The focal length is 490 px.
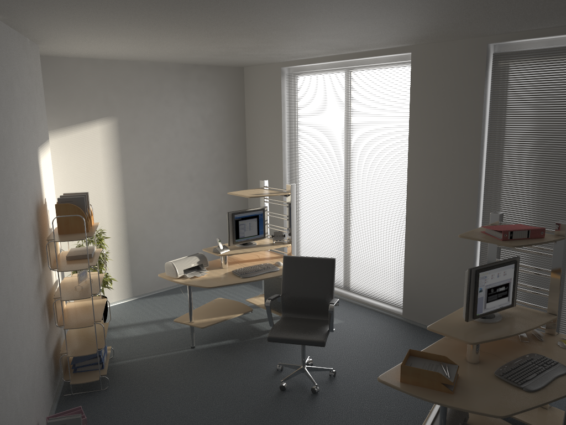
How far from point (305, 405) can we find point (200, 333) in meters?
1.74

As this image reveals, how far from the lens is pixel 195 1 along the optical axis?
9.38 ft

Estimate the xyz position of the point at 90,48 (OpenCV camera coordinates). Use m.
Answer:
(-1.89, -1.60, 4.81)

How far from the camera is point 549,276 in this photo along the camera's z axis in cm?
355

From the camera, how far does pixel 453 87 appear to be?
4753 mm

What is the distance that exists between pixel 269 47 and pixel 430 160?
2005mm

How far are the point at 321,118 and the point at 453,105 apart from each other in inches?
71.6

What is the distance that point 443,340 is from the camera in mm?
3511

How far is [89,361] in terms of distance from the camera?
4.34 m

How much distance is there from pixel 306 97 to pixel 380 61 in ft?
3.81

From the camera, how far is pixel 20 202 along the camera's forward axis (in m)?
3.50

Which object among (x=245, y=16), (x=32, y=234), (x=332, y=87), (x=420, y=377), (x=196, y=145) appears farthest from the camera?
(x=196, y=145)

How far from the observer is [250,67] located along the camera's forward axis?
6.96 metres

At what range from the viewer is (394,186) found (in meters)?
5.51

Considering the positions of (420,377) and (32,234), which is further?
(32,234)

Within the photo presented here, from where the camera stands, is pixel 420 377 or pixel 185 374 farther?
pixel 185 374

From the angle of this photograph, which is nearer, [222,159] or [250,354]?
[250,354]

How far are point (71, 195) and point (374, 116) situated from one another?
330 cm

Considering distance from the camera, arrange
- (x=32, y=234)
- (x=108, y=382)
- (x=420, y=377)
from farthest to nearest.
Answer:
(x=108, y=382) → (x=32, y=234) → (x=420, y=377)

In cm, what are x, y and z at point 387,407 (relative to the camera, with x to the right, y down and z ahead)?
(85, 157, 397)

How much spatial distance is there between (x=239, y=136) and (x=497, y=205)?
3.81 m

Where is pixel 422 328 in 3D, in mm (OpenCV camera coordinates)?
(1523, 1275, 5371)

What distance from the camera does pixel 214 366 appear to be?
466 cm
